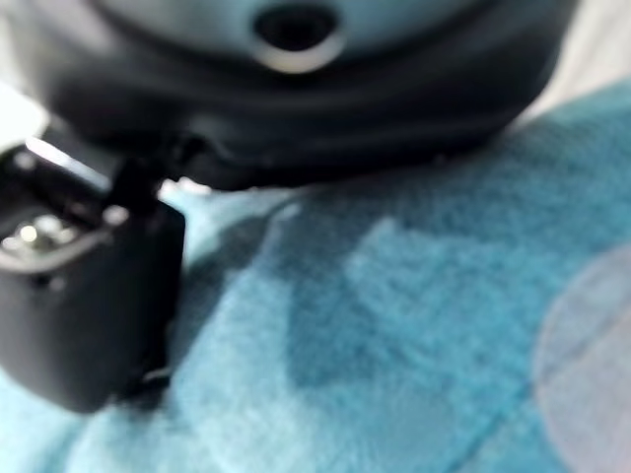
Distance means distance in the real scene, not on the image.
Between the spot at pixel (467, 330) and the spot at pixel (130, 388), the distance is 8 centimetres.
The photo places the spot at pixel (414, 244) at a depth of 7 centimetres.
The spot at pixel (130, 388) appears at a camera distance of 7 centimetres.
